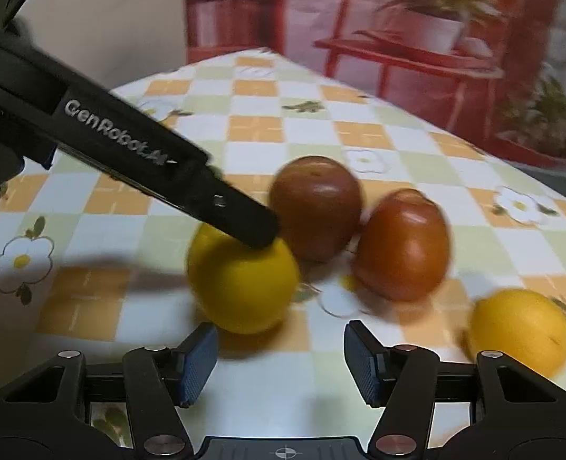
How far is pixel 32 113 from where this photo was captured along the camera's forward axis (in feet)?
0.28

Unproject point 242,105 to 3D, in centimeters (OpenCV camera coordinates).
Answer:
(-4.6, -14.0, 42.7)

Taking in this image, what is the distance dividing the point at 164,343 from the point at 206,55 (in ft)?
2.39

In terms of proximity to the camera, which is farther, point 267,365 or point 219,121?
point 219,121

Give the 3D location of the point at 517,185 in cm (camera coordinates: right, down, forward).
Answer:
(23.9, -4.6, 35.0)

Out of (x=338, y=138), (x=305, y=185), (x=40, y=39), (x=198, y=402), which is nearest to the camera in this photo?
(x=198, y=402)

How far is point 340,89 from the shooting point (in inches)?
19.17

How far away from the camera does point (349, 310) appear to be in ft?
0.75

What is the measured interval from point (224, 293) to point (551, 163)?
1.13 m

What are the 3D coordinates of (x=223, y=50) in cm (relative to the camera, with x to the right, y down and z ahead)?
(-12.5, -38.3, 77.2)

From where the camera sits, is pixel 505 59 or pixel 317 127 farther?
pixel 505 59

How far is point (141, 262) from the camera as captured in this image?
0.25 metres

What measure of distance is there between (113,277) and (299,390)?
0.447ft

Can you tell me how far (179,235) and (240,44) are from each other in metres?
0.63

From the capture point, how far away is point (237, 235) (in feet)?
0.55

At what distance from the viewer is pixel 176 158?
0.11 metres

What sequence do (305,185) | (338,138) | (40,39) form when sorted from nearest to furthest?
1. (305,185)
2. (338,138)
3. (40,39)

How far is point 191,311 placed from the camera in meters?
0.22

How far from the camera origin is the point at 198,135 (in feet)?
1.21

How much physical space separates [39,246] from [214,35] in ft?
2.14

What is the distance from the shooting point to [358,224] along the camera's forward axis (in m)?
0.23

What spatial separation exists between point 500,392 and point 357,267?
0.17m

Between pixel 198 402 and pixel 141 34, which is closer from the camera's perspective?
pixel 198 402
